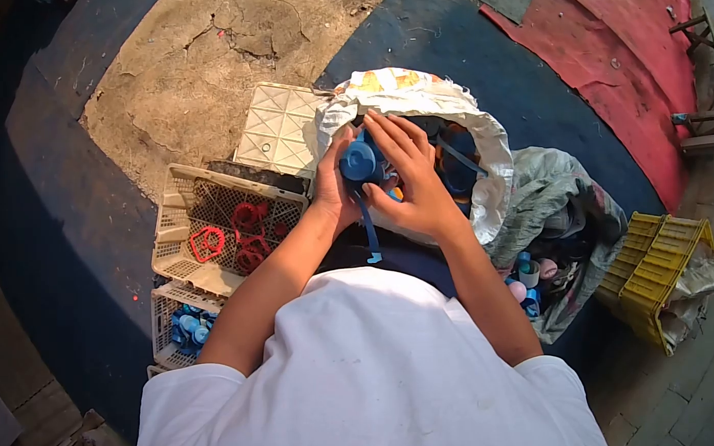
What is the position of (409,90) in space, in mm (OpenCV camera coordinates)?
(93, -235, 518)

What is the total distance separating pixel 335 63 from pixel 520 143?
101.2cm

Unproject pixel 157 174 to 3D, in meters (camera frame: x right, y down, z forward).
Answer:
(-1.059, -0.259, 1.410)

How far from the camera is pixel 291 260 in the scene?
41.7cm

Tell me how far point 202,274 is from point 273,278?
64.0cm

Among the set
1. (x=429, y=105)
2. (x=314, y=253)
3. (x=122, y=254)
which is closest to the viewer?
(x=314, y=253)

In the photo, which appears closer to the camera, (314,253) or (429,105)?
(314,253)

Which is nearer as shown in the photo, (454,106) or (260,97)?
(454,106)

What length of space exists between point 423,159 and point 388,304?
0.18 metres

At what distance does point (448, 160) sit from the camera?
24.78 inches

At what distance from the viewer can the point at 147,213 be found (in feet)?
4.81

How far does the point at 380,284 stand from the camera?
0.36 meters

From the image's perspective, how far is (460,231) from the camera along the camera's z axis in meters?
0.38

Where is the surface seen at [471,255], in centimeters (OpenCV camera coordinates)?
(14.5, 4.1, 37.6)

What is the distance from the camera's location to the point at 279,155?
3.618ft

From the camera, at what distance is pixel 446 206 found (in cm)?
37.9

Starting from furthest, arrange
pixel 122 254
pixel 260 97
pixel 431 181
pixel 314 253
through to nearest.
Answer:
pixel 122 254
pixel 260 97
pixel 314 253
pixel 431 181

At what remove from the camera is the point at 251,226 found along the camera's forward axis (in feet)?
3.26

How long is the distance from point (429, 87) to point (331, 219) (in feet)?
1.03

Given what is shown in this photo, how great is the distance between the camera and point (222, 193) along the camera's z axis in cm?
99.3

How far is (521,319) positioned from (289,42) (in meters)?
1.54

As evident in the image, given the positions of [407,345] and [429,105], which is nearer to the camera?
[407,345]

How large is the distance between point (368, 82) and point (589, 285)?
2.632 ft
